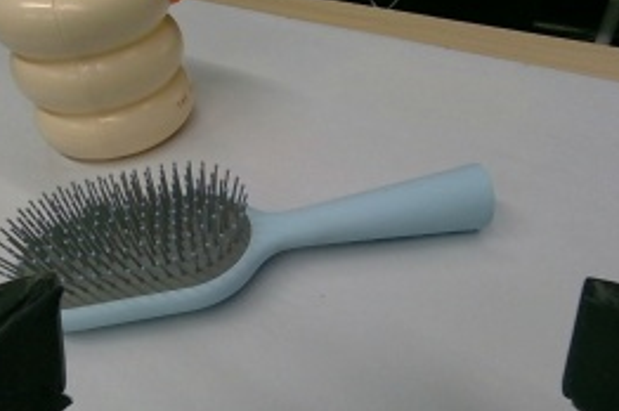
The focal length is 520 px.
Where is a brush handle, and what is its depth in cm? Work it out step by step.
Pixel: (438, 204)
Opposite edges: (272, 244), (493, 192)
Apparent span = sqrt((493 - 272)^2 + (244 - 192)^2) = 227 px
Actual span ≈ 10.1 cm
Distance = focal length * actual span / apparent span = 520 * 10.1 / 227 = 23.1 cm
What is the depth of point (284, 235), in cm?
23.6
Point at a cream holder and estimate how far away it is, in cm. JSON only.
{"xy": [83, 24], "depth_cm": 25.8}
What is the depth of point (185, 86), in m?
0.32
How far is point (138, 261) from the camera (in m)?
0.22
